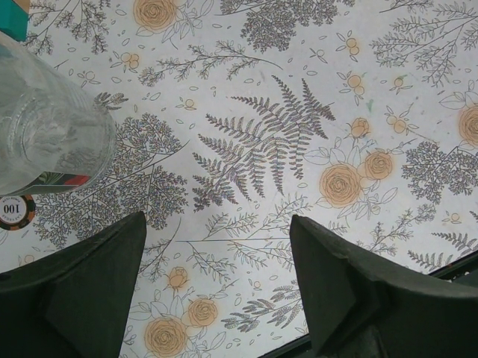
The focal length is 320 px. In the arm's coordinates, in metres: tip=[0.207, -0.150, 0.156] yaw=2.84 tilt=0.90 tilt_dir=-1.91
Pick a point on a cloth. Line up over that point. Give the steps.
Cloth: at (217, 246)
Spot straight below the gripper: (212, 207)
Error right in the image ≈ 0.005 m
Error up in the image ≈ -0.035 m
Image right, in the arm's axes = (cos(yaw), sin(yaw)) = (cos(2.84), sin(2.84)) = (-0.955, 0.297)
Image up, in the arm's axes = (-sin(yaw), cos(yaw)) = (-0.297, -0.955)
Move = error right · image right + error up · image up = 0.005 · (-0.955, 0.297) + (-0.035) · (-0.297, -0.955) = (0.006, 0.035) m
Goal = tip + move = (0.207, -0.150) + (0.006, 0.035) = (0.213, -0.115) m
Length of the move = √(0.006² + 0.035²) = 0.036 m
Lined up before the move (within 0.02 m)? 0.036 ≥ 0.02, so no
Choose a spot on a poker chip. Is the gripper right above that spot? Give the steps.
Poker chip: at (7, 211)
Spot straight below the gripper: (212, 207)
Error right in the image ≈ -0.186 m
Error up in the image ≈ -0.004 m
Image right, in the arm's axes = (cos(yaw), sin(yaw)) = (cos(2.84), sin(2.84)) = (-0.955, 0.297)
Image up, in the arm's axes = (-sin(yaw), cos(yaw)) = (-0.297, -0.955)
Move = error right · image right + error up · image up = -0.186 · (-0.955, 0.297) + (-0.004) · (-0.297, -0.955) = (0.179, -0.051) m
Goal = tip + move = (0.207, -0.150) + (0.179, -0.051) = (0.386, -0.201) m
Length of the move = √(0.179² + (-0.051)²) = 0.186 m
Lined up (within 0.02 m)? 0.186 ≥ 0.02, so no
